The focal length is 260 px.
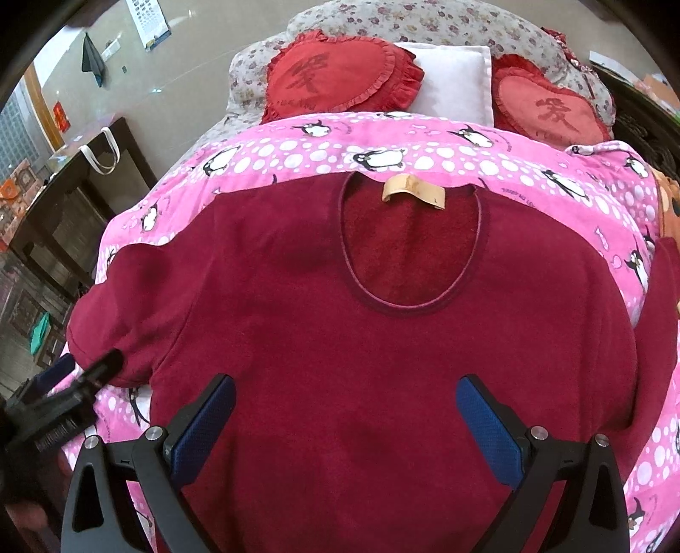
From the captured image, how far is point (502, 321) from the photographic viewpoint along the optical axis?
13.4 cm

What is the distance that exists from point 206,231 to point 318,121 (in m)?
0.22

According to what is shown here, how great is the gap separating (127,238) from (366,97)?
0.51 m

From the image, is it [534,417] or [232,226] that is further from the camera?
[232,226]

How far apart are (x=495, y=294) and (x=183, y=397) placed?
0.23m

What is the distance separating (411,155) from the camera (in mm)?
219

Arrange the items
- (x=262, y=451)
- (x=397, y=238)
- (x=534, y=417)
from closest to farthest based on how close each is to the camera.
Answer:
(x=534, y=417) → (x=262, y=451) → (x=397, y=238)

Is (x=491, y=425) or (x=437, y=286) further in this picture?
(x=437, y=286)

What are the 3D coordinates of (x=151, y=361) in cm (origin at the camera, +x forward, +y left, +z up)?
(17.5, 16.1, -5.1)

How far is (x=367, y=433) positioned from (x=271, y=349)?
0.276 feet

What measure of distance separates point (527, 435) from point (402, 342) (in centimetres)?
9.7

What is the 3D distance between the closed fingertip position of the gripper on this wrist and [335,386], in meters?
0.03

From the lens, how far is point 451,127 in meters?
0.24

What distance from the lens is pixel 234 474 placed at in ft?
0.44

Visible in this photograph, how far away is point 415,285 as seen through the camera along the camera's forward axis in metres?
0.16

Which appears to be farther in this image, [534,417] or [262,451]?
[262,451]

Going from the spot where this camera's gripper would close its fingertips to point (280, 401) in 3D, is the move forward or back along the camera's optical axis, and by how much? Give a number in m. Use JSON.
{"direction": "forward", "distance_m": 0.027}

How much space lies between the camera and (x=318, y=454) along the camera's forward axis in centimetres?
13.2

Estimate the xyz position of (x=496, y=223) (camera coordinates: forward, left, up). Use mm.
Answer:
(152, -106, 54)

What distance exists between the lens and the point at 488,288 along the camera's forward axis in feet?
0.48

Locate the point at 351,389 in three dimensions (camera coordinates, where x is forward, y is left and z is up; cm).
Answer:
(14.9, -0.6, -5.1)

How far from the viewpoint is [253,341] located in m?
0.18

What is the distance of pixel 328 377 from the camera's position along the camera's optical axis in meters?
0.16

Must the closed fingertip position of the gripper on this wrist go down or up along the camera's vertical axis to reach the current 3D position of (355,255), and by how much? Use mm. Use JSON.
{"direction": "up", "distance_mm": 68}

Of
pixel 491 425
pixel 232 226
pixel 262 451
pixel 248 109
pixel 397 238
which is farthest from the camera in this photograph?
pixel 248 109

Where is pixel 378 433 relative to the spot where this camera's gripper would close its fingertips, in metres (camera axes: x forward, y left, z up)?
(0.002, -0.019, -0.036)

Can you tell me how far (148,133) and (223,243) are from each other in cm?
159.8
